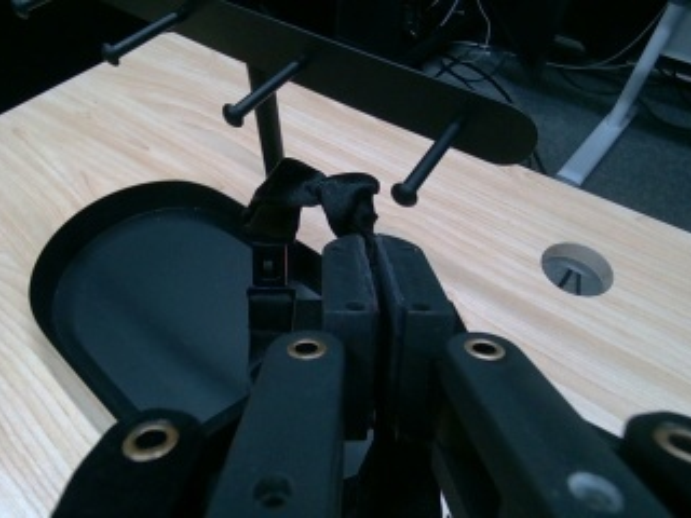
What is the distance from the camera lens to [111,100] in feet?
1.607

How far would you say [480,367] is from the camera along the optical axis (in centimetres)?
6.8

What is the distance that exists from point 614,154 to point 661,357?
1.346 meters

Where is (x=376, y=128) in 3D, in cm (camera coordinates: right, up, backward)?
(3.0, 12.6, -45.3)

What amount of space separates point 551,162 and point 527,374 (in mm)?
1499

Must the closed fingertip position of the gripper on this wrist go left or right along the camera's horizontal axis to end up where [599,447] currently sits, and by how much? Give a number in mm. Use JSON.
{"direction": "right", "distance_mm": 23}

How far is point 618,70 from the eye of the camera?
1.697 meters

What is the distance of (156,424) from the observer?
0.059 m

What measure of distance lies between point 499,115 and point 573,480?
12.6 centimetres

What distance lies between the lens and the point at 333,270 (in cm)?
9.4

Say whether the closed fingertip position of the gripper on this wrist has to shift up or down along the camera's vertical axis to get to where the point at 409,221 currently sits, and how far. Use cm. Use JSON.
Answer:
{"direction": "up", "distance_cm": 3.7}

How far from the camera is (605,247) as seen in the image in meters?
0.359

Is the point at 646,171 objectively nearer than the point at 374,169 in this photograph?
No

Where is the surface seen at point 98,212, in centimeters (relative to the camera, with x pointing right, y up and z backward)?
(-19.0, 3.6, -35.3)

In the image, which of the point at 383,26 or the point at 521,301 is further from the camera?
the point at 383,26

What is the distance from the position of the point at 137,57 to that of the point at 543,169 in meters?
1.183

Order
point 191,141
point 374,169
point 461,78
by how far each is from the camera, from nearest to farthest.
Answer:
1. point 374,169
2. point 191,141
3. point 461,78

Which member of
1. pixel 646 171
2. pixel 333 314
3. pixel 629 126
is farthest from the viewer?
pixel 629 126

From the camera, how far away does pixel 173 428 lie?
59mm

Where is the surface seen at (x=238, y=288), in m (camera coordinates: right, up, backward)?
(-0.076, -0.021, -0.332)

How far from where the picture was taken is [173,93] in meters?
0.496

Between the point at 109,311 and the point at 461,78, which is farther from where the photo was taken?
the point at 461,78

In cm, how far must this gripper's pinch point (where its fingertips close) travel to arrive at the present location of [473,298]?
23.4

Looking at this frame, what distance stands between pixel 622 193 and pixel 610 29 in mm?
671

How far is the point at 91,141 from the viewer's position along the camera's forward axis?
0.446m

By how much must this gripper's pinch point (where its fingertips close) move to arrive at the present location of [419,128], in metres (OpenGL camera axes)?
(0.022, 0.054, -0.058)

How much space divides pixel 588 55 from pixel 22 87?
176.8 cm
